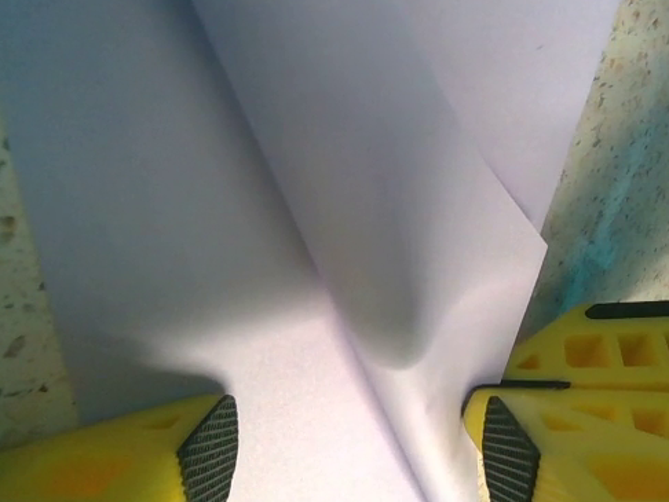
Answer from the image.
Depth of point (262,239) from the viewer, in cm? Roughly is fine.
About 8 centimetres.
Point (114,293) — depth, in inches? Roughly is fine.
It's 3 inches away.
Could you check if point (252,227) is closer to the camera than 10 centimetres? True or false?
true
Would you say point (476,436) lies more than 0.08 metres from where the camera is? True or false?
true
